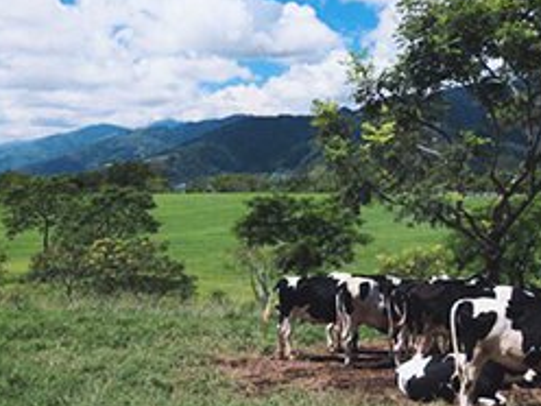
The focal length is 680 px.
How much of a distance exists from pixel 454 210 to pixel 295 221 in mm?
31524

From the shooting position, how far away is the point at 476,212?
692 inches

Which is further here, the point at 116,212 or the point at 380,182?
the point at 116,212

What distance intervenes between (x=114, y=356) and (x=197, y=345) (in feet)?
6.15

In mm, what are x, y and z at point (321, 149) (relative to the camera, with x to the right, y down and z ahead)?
(1171, -1162, 15203)

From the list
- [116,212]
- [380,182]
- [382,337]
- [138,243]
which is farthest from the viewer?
[116,212]

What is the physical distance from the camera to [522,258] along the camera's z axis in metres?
36.4

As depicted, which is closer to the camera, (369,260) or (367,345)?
(367,345)

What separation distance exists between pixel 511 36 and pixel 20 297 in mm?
16710

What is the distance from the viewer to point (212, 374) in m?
12.0

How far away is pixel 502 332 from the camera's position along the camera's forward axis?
31.1ft

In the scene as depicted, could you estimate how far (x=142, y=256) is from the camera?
53.8 metres

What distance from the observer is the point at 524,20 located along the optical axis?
12.7 m

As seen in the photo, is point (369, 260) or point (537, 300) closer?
point (537, 300)

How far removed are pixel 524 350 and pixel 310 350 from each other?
242 inches

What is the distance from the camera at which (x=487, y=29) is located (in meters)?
12.9

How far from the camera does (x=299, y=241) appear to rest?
149 feet

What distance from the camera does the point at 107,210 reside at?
66.1 m

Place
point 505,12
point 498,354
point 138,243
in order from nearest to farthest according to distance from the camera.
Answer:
point 498,354 → point 505,12 → point 138,243

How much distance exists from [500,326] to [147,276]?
45101mm

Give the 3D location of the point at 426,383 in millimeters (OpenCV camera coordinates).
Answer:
(2466, 2856, 10413)

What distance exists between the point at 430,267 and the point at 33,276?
31.1 metres

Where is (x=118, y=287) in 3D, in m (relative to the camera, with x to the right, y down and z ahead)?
(-10.88, 6.31, 52.53)
